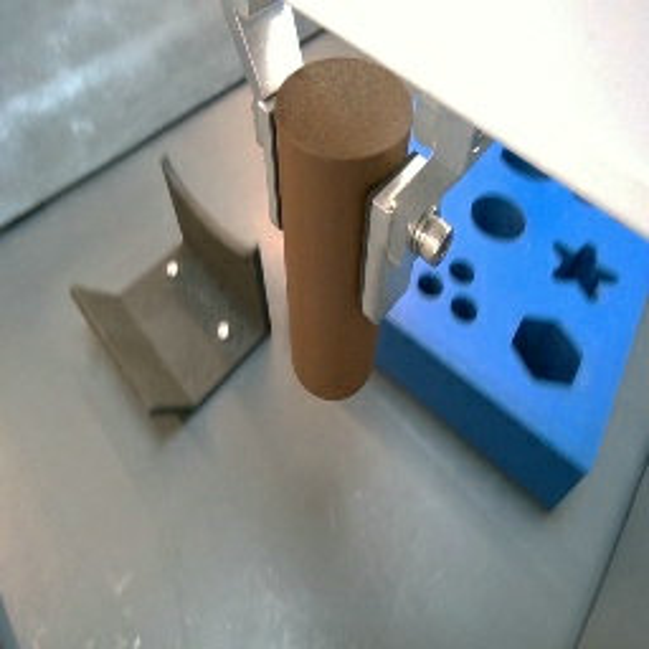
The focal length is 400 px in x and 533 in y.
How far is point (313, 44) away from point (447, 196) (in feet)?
1.133

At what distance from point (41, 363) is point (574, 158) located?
0.375 m

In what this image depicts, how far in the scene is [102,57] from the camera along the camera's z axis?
44.4 centimetres

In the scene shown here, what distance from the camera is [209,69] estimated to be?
1.640ft

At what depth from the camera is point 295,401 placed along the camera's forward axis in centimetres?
29.8

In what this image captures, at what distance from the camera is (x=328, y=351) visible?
153mm

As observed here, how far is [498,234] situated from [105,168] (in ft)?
1.367

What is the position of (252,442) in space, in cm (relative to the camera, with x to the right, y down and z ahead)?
(-4.7, 6.4, 28.4)

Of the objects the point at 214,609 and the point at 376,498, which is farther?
the point at 376,498

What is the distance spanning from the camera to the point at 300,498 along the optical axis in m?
0.264

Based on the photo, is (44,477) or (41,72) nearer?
(44,477)

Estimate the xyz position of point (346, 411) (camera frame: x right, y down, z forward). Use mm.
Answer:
(21, 49, 293)

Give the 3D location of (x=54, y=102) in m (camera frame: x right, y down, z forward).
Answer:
(-0.282, -0.179, 0.420)

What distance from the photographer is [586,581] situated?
0.771 feet

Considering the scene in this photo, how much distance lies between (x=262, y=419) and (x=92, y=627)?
138mm

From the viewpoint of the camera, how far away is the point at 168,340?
0.320 meters

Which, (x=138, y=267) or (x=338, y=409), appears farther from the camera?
(x=138, y=267)

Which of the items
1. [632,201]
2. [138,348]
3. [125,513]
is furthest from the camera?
[138,348]

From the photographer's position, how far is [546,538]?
0.247 m

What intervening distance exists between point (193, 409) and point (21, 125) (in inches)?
12.36

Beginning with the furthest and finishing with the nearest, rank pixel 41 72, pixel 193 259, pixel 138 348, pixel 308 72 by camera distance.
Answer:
pixel 41 72, pixel 193 259, pixel 138 348, pixel 308 72

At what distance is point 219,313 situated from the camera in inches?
13.09

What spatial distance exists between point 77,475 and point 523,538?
301 mm
